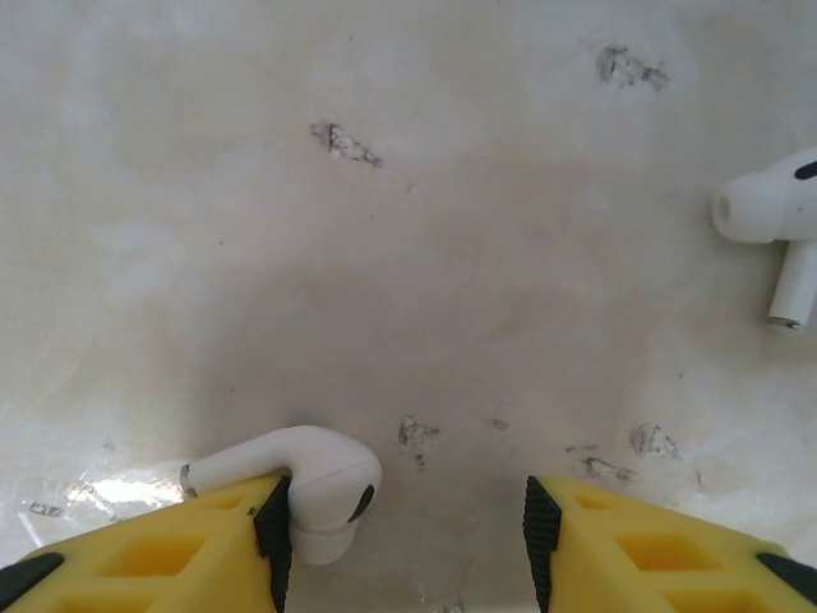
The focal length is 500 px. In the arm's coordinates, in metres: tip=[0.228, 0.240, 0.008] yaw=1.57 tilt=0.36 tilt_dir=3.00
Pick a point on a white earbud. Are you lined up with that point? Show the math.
White earbud: pixel (336, 471)
Where the gripper would land: (411, 496)
Gap right in the image ≈ -0.013 m
Gap up in the image ≈ 0.009 m
Image right, in the arm's axes = (cos(yaw), sin(yaw)) = (cos(1.57), sin(1.57)) = (0.001, 1.000)
Image up, in the arm's axes = (-sin(yaw), cos(yaw)) = (-1.000, 0.001)
Move = gap right × image right + gap up × image up = -0.013 × (0.001, 1.000) + 0.009 × (-1.000, 0.001) = (-0.009, -0.013) m
Goal = tip + move = (0.228, 0.240) + (-0.009, -0.013) = (0.219, 0.227) m
Length of the move = √((-0.009)² + (-0.013)²) = 0.016 m
Lined up (within 0.02 m)? 0.016 < 0.02, so yes
